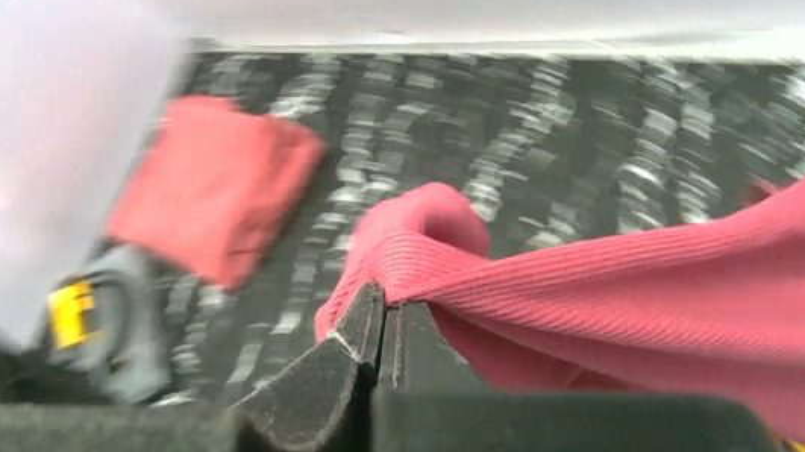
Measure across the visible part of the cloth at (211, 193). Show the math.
Actual size ≈ 20.7 cm
Edges: (176, 262), (253, 116)
Apparent size = sqrt((253 - 176)^2 + (262 - 116)^2) = 165 px
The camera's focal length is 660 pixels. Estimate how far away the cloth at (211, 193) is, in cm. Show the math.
Distance from the camera = focal length * actual size / apparent size = 660 * 20.7 / 165 = 82.8 cm
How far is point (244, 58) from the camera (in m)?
0.96
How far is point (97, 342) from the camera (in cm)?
76.6
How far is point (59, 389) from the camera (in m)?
0.54
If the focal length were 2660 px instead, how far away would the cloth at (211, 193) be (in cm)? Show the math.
Distance from the camera = focal length * actual size / apparent size = 2660 * 20.7 / 165 = 333.7 cm
